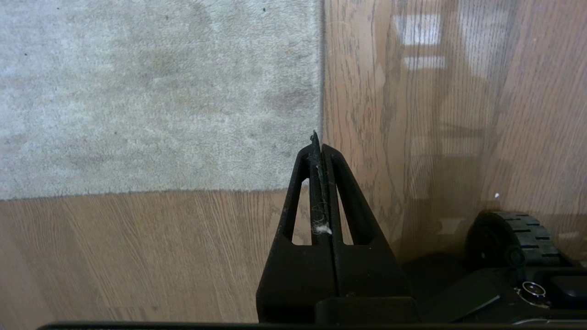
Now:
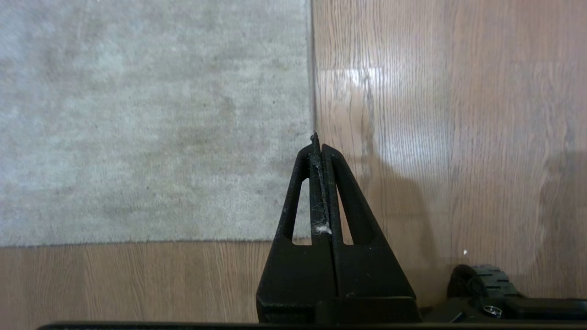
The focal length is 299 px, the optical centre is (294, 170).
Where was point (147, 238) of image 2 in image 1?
[129, 189]
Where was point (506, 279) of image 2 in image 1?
[546, 236]
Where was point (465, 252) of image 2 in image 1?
[496, 195]
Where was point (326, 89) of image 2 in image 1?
out of view
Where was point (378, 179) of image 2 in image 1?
[404, 114]
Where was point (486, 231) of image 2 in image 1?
[527, 172]
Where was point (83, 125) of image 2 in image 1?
[6, 52]
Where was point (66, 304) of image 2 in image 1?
[61, 252]
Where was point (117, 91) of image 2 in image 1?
out of view
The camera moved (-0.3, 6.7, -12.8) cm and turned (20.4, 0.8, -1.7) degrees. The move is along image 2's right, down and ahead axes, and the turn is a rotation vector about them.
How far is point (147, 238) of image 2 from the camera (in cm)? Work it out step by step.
In image 1: (129, 189)
Lens distortion: small
Corrected for the turn = (129, 189) rotated by (-20.4, -0.8, 1.7) degrees = (106, 298)
Shift in y = 298 - 238 = 60 px
Pixels from centre = 298 - 170 = 128 px
Depth = (focal length · move down - pixels from centre · move ahead) / shift = (299 · 6.7 - 128 · (-12.8)) / 60 = (2003.3 - (-1638.4)) / 60 = 3641.7 / 60 = 60.7 cm
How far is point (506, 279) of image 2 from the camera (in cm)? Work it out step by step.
In image 1: (546, 236)
Lens distortion: small
Corrected for the turn = (546, 236) rotated by (-20.4, -0.8, 1.7) degrees = (576, 371)
Shift in y = 371 - 279 = 92 px
Pixels from centre = 371 - 170 = 201 px
Depth = (focal length · move down - pixels from centre · move ahead) / shift = (299 · 6.7 - 201 · (-12.8)) / 92 = (2003.3 - (-2572.8)) / 92 = 4576.1 / 92 = 49.7 cm
